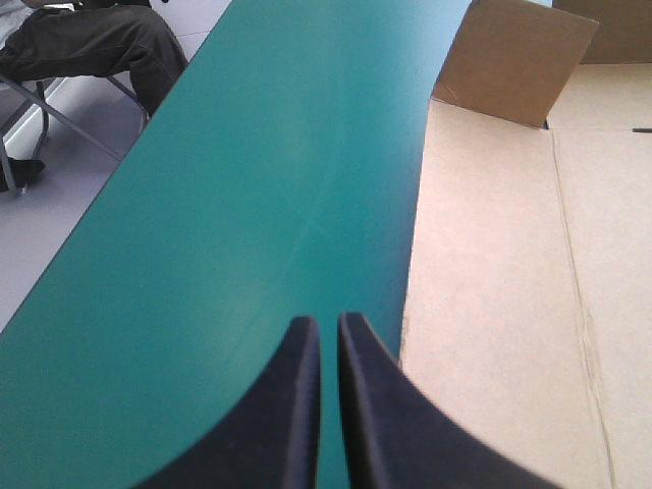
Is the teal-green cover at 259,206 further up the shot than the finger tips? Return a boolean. True.
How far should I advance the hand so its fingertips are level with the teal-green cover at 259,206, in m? 0.252 meters.
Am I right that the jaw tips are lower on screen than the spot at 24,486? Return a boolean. False.
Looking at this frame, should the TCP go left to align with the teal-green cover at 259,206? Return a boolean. True
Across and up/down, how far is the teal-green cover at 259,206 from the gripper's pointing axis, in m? Left: 0.046 meters / down: 0.051 meters.
